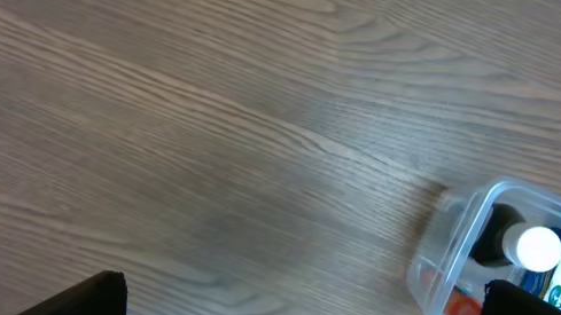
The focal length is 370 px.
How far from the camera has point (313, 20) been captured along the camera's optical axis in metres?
0.354

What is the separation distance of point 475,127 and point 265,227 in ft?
0.726

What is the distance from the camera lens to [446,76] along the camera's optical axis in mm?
346

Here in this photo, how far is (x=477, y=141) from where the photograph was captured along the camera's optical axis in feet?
1.128

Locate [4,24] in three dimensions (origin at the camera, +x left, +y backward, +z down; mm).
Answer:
(263, -370, -127)

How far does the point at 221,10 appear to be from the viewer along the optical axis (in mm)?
359

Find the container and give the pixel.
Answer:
[450,239]

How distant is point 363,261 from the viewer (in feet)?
1.143

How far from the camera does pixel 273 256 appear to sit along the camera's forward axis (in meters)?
0.353

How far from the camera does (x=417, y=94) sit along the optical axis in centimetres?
34.8

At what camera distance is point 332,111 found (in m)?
0.352

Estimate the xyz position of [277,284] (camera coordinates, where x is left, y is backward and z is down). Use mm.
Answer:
(3, -352, 121)

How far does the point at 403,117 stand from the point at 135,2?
0.908ft

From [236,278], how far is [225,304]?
2.6cm

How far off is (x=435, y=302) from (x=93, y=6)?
0.396 metres
